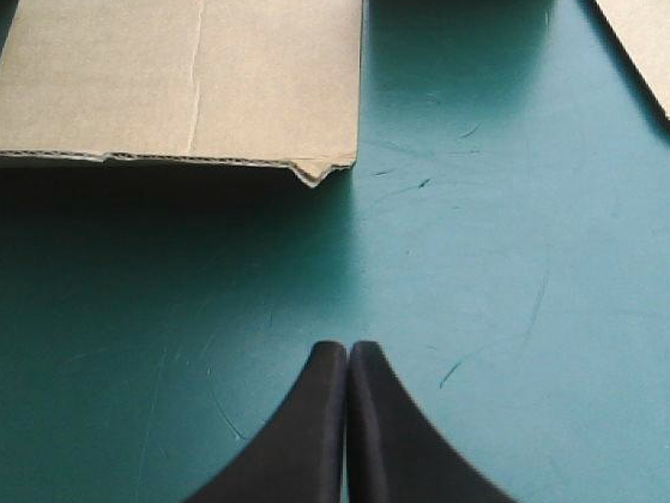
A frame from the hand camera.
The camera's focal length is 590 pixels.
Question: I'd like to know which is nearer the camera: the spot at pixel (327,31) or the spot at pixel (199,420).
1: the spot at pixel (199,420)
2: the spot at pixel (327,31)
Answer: 1

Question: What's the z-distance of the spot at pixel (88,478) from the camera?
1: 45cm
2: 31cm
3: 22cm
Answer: 3

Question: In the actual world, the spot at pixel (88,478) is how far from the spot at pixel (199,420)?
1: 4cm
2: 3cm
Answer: 1

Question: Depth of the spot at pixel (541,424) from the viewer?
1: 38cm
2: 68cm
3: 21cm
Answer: 3

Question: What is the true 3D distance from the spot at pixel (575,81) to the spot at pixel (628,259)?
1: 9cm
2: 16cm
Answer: 1

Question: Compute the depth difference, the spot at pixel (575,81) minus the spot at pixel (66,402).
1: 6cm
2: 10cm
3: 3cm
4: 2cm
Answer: 3

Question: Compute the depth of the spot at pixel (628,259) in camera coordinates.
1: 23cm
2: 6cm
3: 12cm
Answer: 1

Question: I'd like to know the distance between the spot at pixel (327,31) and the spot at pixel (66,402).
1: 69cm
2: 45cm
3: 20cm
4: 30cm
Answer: 3

